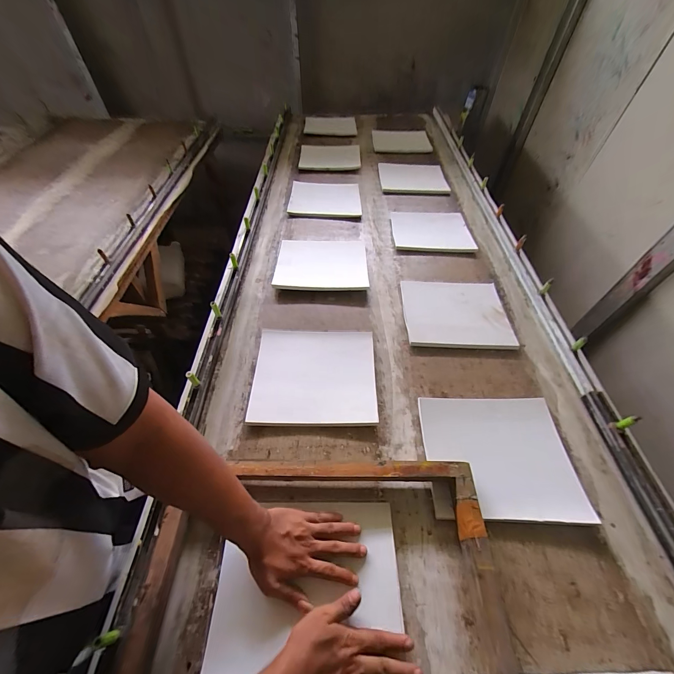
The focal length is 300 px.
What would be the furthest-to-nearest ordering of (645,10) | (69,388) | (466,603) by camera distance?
(645,10) → (466,603) → (69,388)

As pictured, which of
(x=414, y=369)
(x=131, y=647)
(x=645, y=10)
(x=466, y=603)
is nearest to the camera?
(x=131, y=647)

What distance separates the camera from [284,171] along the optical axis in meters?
1.141

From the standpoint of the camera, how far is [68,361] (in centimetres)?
24.9

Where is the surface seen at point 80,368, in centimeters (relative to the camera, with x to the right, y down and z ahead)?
(-22.1, 2.7, 25.8)

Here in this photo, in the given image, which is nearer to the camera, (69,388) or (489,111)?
(69,388)

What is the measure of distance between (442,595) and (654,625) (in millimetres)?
302

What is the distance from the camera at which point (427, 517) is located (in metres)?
0.513

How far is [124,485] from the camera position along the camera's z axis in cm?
53.7

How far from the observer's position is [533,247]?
1344 mm

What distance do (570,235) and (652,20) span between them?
0.573 metres

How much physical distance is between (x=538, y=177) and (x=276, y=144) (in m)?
1.123

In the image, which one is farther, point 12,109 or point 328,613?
point 12,109

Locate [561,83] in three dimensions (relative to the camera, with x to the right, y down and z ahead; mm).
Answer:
(811, -916, 1081)

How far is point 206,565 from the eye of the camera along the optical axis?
1.543 ft

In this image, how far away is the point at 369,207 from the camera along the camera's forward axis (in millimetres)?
1068

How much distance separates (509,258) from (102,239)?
123.6cm

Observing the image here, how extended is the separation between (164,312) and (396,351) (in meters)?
0.876

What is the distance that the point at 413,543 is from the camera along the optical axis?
49.4 centimetres

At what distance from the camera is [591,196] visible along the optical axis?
1046mm

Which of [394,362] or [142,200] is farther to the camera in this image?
[142,200]

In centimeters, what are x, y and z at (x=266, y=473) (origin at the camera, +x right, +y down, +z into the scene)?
(-12.0, 23.1, 50.8)

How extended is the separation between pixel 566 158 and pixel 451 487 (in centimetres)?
127.4
